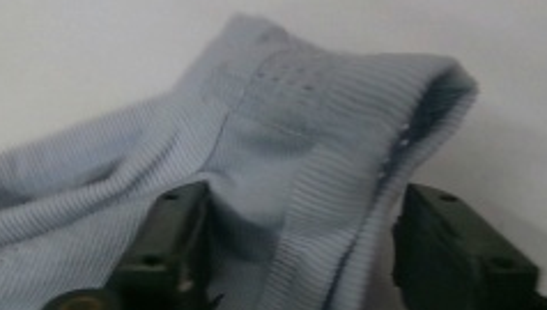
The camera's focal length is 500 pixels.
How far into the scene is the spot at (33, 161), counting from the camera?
Approx. 12.9 centimetres
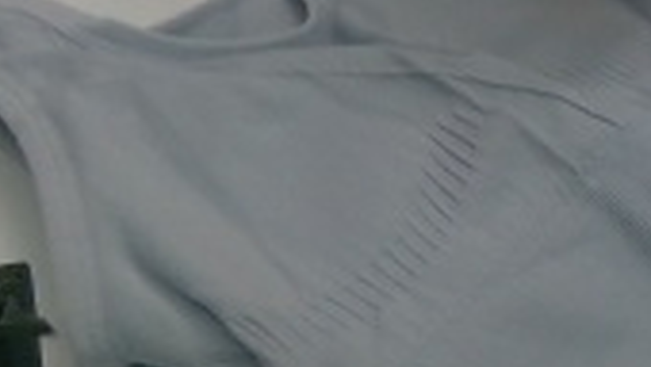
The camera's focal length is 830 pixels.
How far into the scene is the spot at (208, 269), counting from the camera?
Approx. 22.2 centimetres
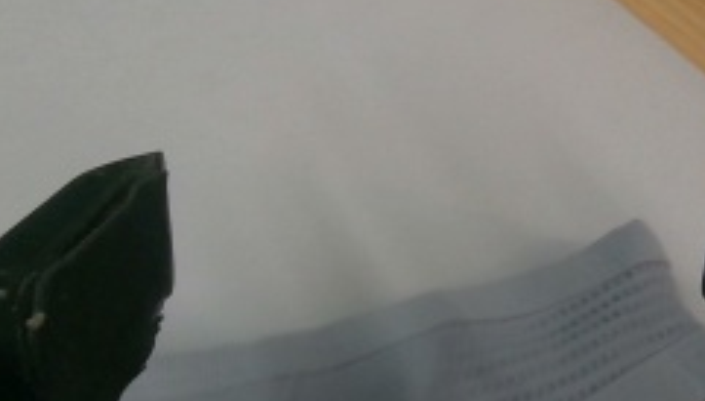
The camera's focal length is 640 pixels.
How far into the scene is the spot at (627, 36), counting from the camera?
Approx. 25.1 centimetres
